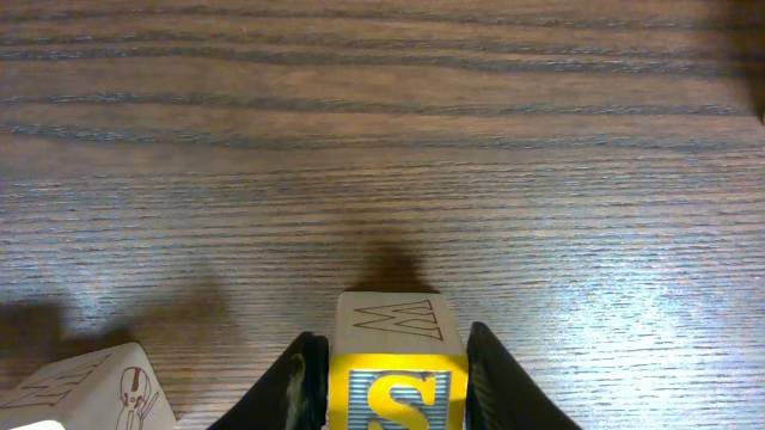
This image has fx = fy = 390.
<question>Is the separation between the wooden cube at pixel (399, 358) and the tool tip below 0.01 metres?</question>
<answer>No</answer>
